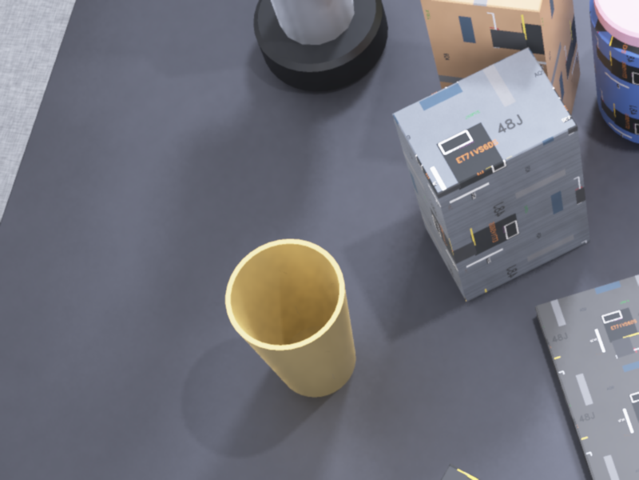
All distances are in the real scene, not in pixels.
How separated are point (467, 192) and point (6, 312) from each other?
36.5 cm

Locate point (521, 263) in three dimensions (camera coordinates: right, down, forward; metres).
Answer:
(0.132, 0.015, 1.159)

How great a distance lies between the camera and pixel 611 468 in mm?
1088

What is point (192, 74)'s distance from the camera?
129.2 cm

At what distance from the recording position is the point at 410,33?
4.176 feet

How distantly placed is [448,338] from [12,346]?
302 millimetres

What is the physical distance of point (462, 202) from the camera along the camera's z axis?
105.7 centimetres

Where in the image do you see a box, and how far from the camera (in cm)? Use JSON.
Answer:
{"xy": [496, 173], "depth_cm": 104.4}

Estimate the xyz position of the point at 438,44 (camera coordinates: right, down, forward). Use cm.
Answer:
(7.4, -12.1, 109.6)

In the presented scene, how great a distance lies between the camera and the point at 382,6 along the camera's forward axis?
4.100 ft

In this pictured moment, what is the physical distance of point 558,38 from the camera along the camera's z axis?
1.117 metres

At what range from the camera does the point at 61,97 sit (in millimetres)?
1304

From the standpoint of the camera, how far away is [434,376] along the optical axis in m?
1.153

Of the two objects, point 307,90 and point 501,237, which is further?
point 307,90

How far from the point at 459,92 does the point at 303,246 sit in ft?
0.442

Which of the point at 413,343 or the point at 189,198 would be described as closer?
the point at 413,343

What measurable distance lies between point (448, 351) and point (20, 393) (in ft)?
0.960

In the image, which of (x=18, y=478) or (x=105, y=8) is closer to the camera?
(x=18, y=478)
